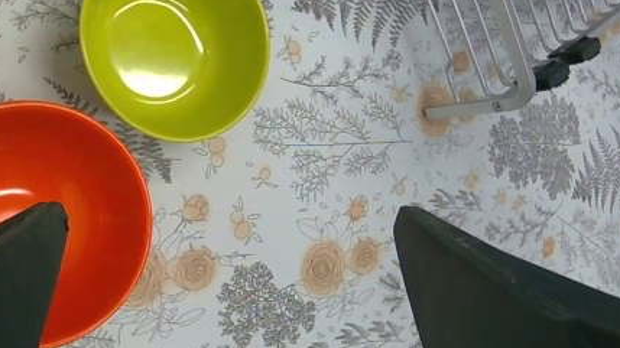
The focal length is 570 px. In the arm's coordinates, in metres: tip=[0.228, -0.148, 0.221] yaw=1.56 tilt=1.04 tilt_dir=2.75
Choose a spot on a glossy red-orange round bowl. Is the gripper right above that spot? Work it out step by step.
Glossy red-orange round bowl: at (16, 155)
Spot straight below the gripper: (42, 196)
Offset right in the picture ≈ -0.021 m
Offset up in the picture ≈ 0.022 m
Picture right, in the arm's axes = (cos(yaw), sin(yaw)) = (cos(1.56), sin(1.56)) = (0.011, 1.000)
Picture up, in the arm's axes = (-sin(yaw), cos(yaw)) = (-1.000, 0.011)
Move = offset right × picture right + offset up × picture up = -0.021 × (0.011, 1.000) + 0.022 × (-1.000, 0.011) = (-0.022, -0.021) m
Goal = tip + move = (0.228, -0.148) + (-0.022, -0.021) = (0.206, -0.169) m
Distance to move = √((-0.022)² + (-0.021)²) = 0.030 m
Lined up (within 0.02 m)? 0.030 ≥ 0.02, so no
